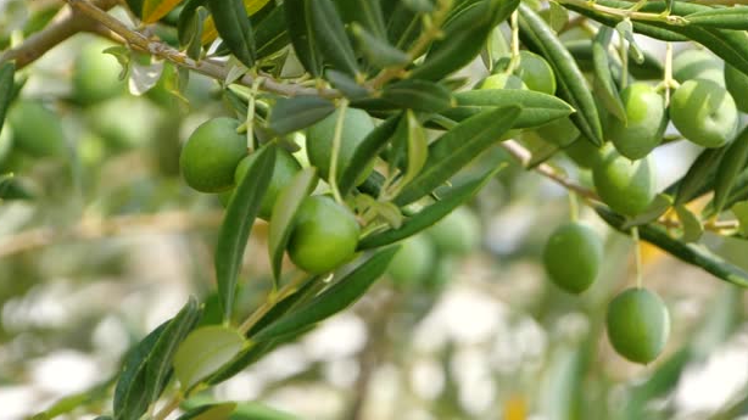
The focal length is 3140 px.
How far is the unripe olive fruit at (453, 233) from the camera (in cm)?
161.3
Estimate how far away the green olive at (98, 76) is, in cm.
125.4
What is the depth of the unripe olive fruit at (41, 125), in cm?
121.6
